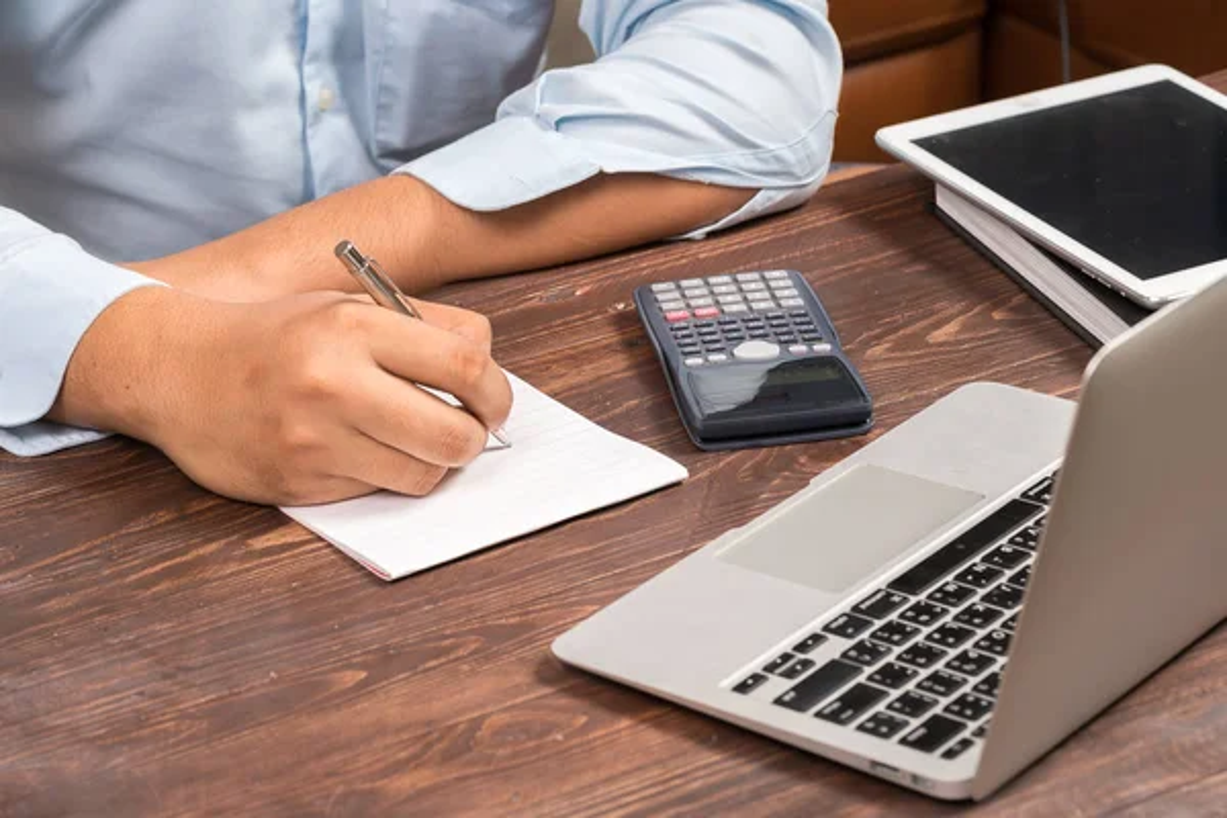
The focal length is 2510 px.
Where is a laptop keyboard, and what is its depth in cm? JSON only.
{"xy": [921, 641], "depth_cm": 99.9}
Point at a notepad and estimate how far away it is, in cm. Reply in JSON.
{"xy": [495, 493], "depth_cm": 116.3}
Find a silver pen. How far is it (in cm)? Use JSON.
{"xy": [385, 293], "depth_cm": 123.4}
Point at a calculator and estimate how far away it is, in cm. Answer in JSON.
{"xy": [753, 360], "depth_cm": 123.2}
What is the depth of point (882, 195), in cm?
144.2
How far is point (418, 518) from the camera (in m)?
1.152
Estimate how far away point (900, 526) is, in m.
1.087
